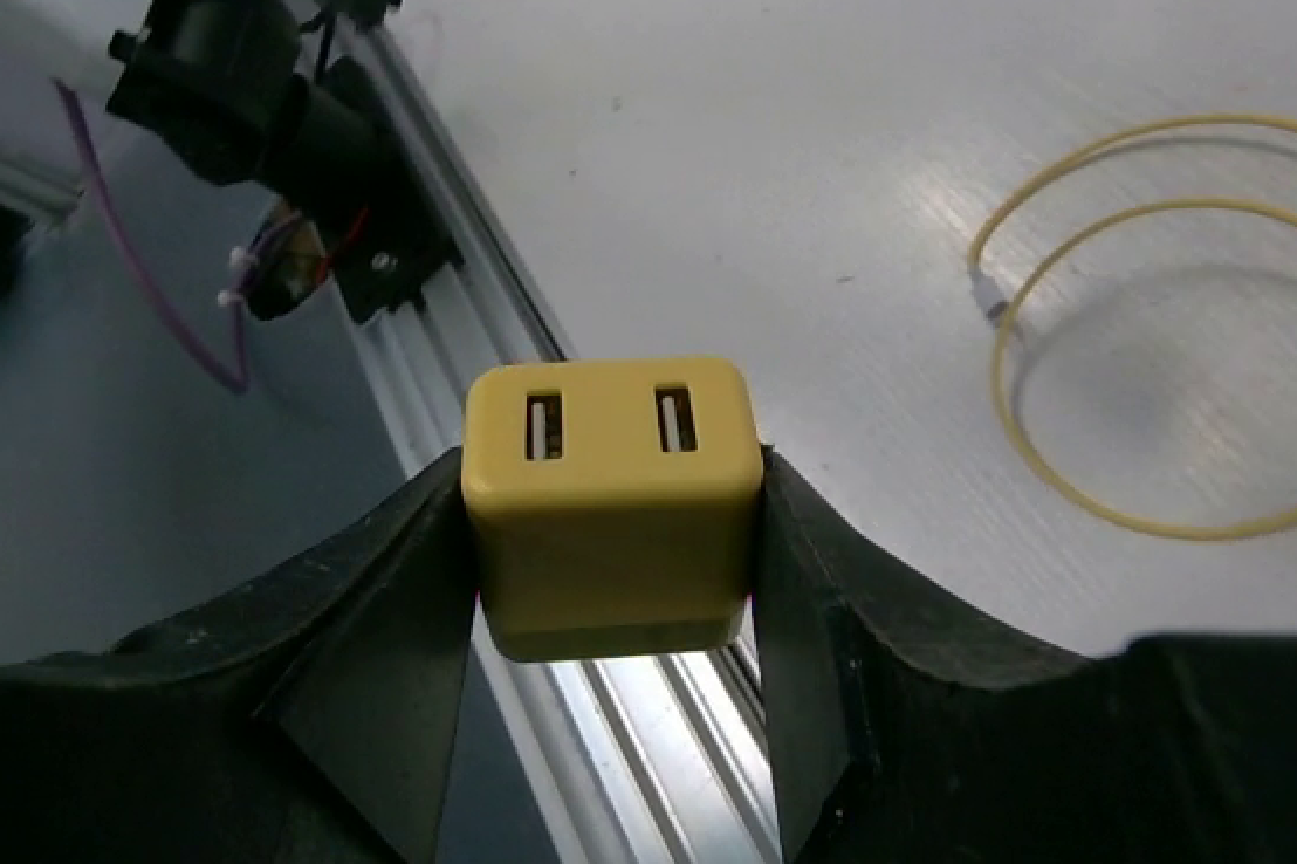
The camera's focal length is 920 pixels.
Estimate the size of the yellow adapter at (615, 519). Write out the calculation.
Physical span: about 4.4 cm
Endpoints: (606, 362), (623, 654)
Apparent span = sqrt((623 - 606)^2 + (654 - 362)^2) = 292 px
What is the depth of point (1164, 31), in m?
0.323
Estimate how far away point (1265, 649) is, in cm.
3.3
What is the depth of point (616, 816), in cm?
32.7
